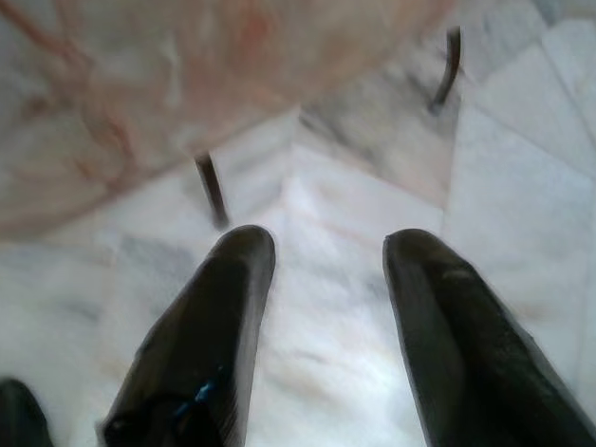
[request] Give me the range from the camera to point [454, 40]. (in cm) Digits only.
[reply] 57.8
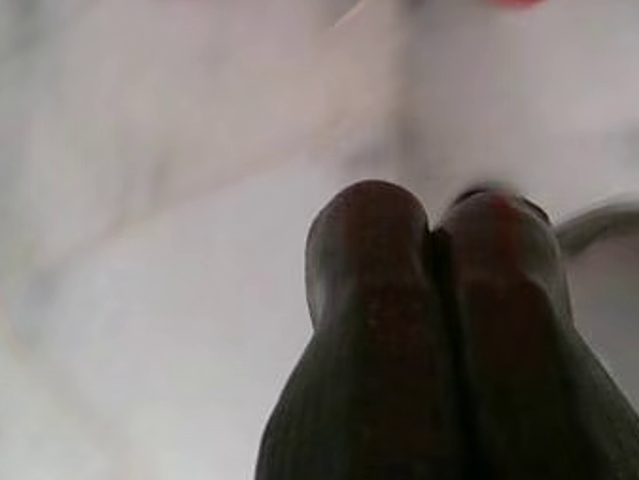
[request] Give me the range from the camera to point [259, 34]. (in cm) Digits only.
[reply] 63.2
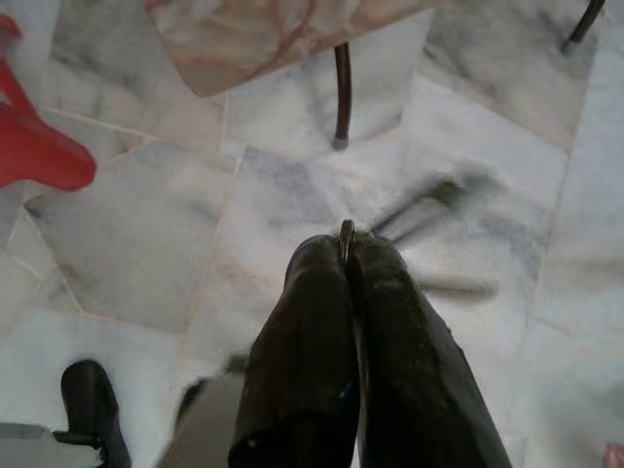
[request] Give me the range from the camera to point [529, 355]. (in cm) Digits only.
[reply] 68.4
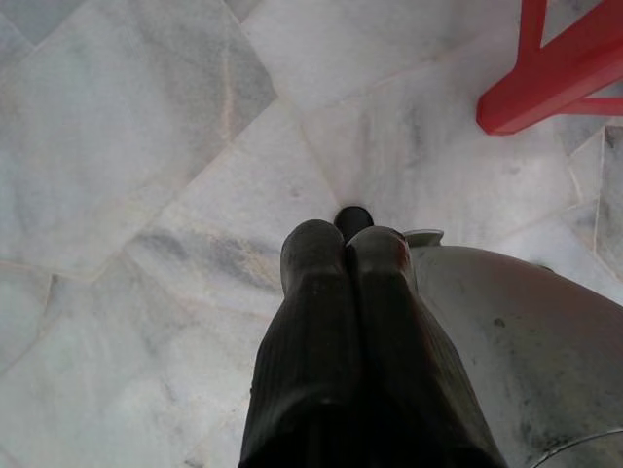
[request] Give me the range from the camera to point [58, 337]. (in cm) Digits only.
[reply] 66.3
